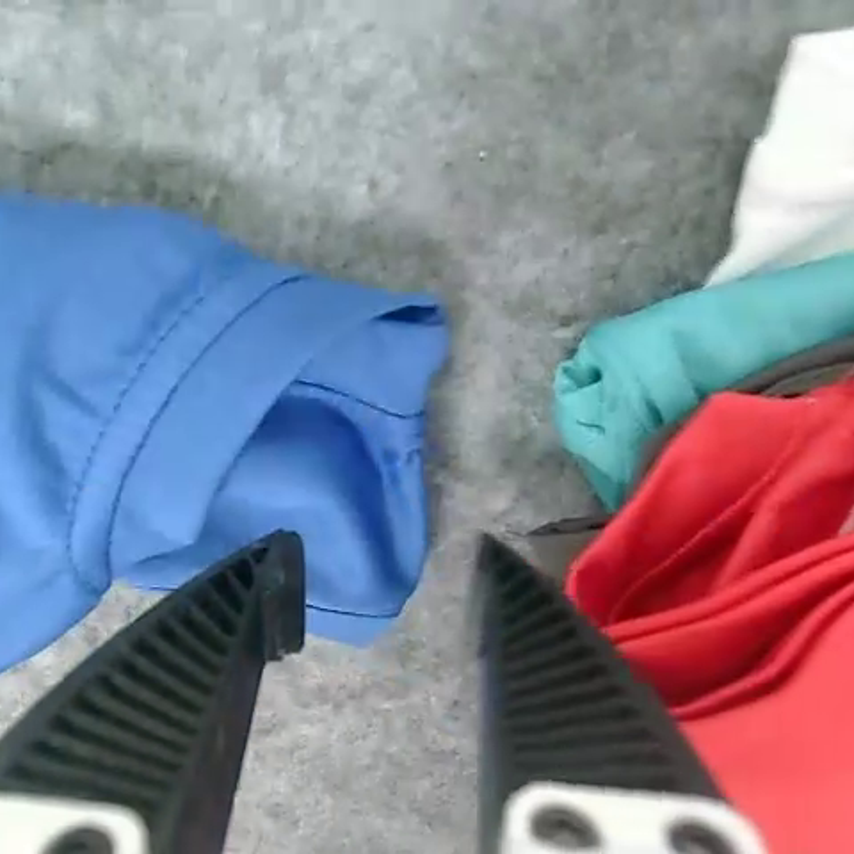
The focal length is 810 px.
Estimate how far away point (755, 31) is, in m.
0.163
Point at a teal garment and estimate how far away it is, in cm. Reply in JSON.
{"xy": [643, 369], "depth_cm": 16.7}
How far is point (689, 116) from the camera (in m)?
0.169
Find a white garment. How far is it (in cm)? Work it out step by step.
Position in the image: (829, 185)
Endpoints: (813, 34), (813, 258)
Size in the image = 258 - 34 = 224 px
Physical size ≈ 4.4 cm
Depth = focal length × physical size / size in the image = 810 × 4.4 / 224 = 15.9 cm
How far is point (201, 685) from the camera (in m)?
0.097
